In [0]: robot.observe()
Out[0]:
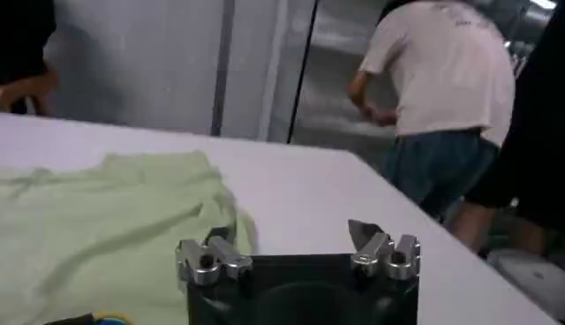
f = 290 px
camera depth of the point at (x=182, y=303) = 0.9 feet
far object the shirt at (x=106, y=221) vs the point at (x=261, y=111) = The point at (x=261, y=111)
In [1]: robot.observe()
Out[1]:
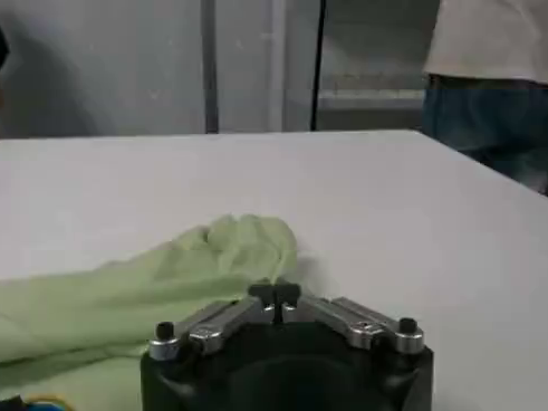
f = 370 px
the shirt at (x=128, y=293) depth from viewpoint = 0.8 feet
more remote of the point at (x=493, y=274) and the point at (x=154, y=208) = The point at (x=154, y=208)
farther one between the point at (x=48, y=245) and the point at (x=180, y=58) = The point at (x=180, y=58)
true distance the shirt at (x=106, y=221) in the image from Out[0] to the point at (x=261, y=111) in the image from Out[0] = 5.5 feet
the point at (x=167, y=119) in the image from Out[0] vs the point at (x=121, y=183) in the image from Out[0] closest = The point at (x=121, y=183) in the image from Out[0]
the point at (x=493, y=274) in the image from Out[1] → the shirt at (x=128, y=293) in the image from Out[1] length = 0.9 feet
